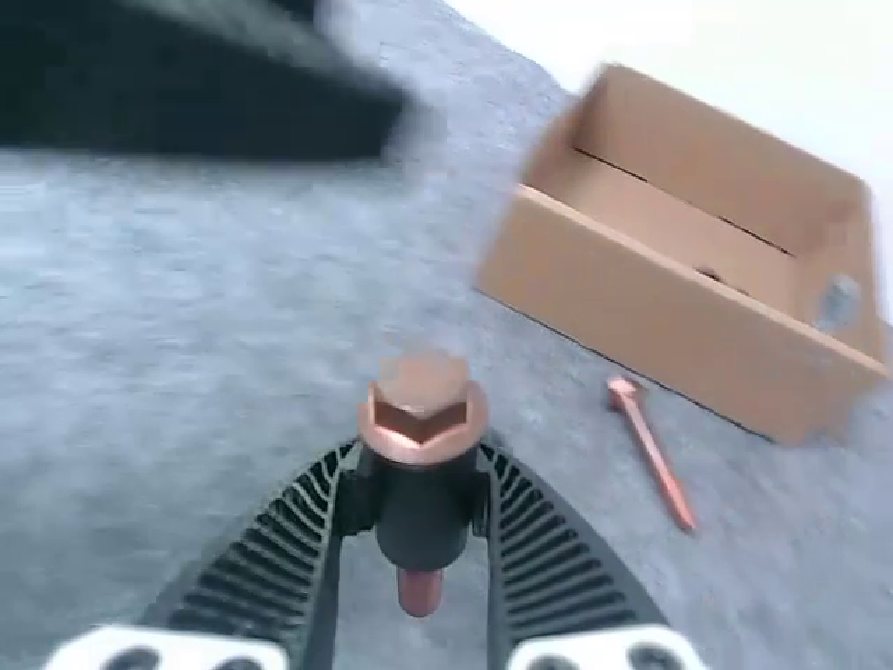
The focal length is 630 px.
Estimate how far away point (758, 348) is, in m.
0.290
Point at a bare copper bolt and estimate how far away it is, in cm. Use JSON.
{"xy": [624, 391], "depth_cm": 30.1}
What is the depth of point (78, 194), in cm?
29.8
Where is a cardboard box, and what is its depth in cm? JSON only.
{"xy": [671, 236], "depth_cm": 41.8}
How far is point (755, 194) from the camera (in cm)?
43.0
